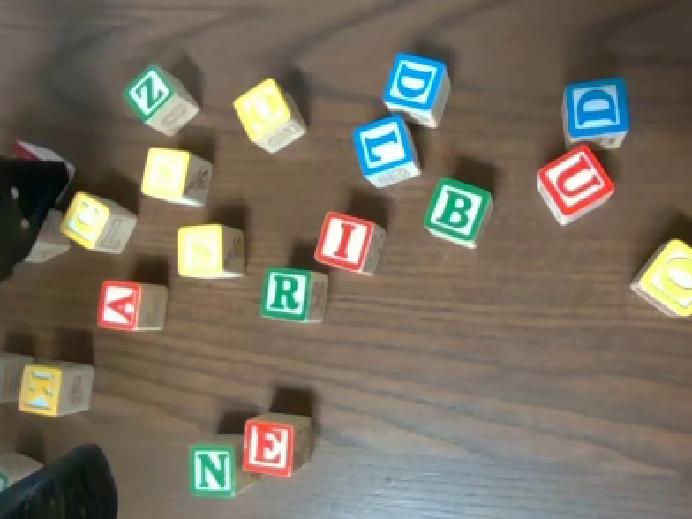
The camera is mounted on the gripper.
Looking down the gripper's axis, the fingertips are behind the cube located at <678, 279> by 18.9 centimeters.
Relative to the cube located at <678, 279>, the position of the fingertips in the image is lower.
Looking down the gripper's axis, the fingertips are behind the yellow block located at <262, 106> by 28.8 centimeters.
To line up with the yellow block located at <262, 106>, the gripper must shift left.
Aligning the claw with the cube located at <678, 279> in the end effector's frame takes 14.5 centimeters right and 5.3 centimeters down.
